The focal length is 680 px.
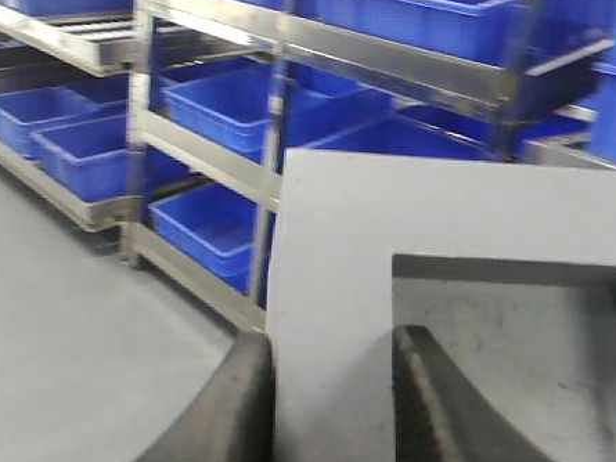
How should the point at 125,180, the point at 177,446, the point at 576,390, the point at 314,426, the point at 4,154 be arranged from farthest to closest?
the point at 4,154
the point at 125,180
the point at 576,390
the point at 314,426
the point at 177,446

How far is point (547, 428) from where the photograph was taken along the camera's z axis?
0.150 m

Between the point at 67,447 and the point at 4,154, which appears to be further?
the point at 4,154

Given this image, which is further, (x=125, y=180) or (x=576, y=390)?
(x=125, y=180)

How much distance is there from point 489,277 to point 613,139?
125.9 centimetres

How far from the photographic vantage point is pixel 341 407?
11.2 cm

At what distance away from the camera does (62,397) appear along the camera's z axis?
178.2 centimetres

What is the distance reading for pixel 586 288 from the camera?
16.7 cm

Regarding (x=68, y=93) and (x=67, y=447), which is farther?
(x=68, y=93)

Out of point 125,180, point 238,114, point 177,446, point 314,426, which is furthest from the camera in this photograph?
point 125,180

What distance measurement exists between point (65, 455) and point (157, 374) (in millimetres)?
367

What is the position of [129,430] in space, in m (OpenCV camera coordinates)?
(-0.429, 0.482, 1.699)

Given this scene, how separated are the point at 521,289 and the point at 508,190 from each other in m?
0.026

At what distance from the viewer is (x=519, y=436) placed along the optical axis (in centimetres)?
8.3

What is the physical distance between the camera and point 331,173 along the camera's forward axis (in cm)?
14.9

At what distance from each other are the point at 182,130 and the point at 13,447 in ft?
3.239

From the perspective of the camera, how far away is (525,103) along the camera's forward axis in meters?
1.317

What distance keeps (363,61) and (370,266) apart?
4.797 feet

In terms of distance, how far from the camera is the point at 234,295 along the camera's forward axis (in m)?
2.041

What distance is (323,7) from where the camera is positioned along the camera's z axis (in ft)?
5.278

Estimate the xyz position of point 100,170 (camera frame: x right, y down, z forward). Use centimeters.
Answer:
(-71.8, -21.0, 240.0)

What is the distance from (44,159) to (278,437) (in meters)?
2.619

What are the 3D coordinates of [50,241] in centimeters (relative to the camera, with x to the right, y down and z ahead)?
(-95.4, 3.7, 259.3)
